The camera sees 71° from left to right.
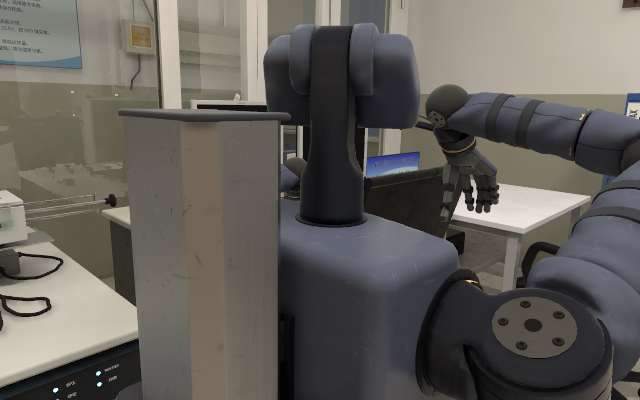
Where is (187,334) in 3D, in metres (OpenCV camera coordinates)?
(-0.101, 0.102, 0.340)

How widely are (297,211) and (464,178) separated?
0.467m

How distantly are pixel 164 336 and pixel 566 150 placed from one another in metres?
0.541

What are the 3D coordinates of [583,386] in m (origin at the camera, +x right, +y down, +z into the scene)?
(0.188, 0.133, 0.319)

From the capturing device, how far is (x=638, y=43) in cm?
249.5

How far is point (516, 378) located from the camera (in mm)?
332

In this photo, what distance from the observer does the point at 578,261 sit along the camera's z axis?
0.395 meters

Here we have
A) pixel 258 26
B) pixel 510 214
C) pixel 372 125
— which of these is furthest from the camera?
pixel 258 26

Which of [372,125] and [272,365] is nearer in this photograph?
[272,365]

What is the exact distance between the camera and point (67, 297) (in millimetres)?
1043

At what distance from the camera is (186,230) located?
1.051 feet

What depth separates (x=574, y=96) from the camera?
2.752 meters

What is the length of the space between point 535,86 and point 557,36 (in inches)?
12.36

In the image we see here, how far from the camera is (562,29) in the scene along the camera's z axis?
9.013 ft

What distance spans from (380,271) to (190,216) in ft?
0.491

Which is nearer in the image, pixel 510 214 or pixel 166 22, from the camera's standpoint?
pixel 510 214

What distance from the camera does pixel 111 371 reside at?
897 mm

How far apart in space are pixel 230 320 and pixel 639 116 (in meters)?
2.615

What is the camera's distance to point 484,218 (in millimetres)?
1793

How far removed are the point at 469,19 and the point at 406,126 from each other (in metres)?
3.051

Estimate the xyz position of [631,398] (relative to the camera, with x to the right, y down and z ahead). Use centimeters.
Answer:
(132.2, 84.2, 190.2)

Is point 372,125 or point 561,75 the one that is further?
point 561,75

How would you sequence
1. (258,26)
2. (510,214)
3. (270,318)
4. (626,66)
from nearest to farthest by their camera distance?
1. (270,318)
2. (510,214)
3. (258,26)
4. (626,66)
